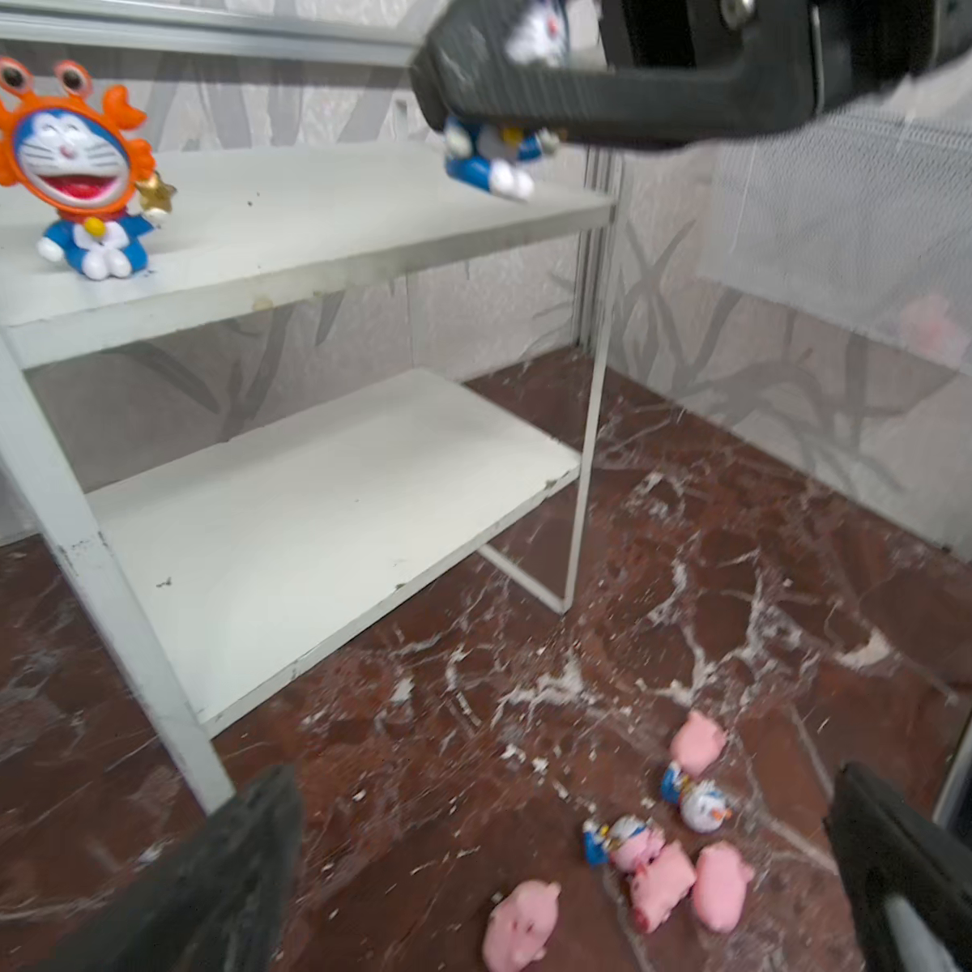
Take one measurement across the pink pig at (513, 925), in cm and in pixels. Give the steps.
True size ≈ 3.6 cm
Edge pixels: (488, 919), (550, 934)
Size in pixels = √((550 - 488)² + (934 - 919)²) = 64 px
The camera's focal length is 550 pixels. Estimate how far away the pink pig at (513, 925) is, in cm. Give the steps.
Depth = focal length × true size / size in pixels = 550 × 3.6 / 64 = 30.9 cm
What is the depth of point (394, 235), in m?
0.23
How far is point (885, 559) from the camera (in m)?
0.61
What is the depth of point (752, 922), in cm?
34.7
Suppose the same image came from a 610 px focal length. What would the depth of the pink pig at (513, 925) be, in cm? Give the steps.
Depth = focal length × true size / size in pixels = 610 × 3.6 / 64 = 34.3 cm
